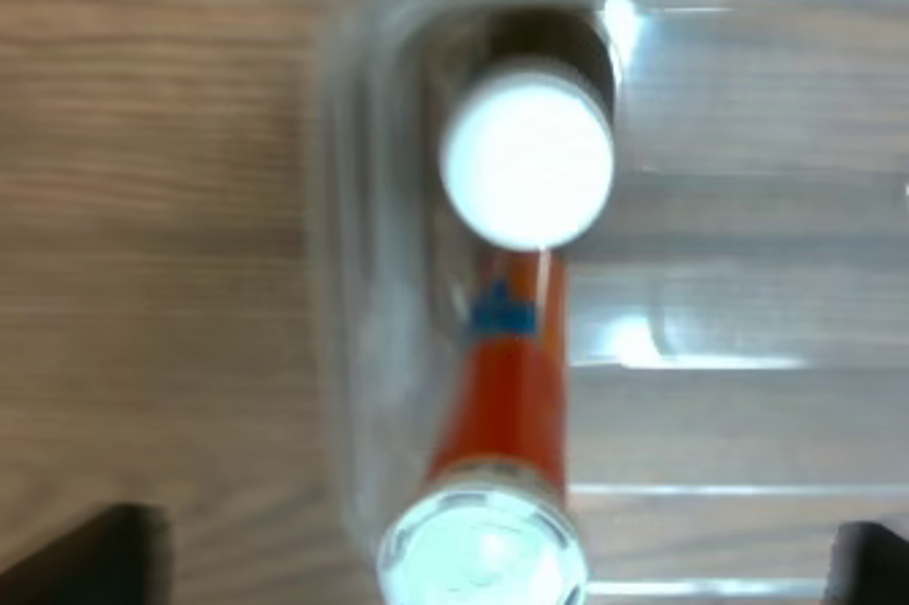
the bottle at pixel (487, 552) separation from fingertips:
5.1 centimetres
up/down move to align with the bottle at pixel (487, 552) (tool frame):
down 3.6 centimetres
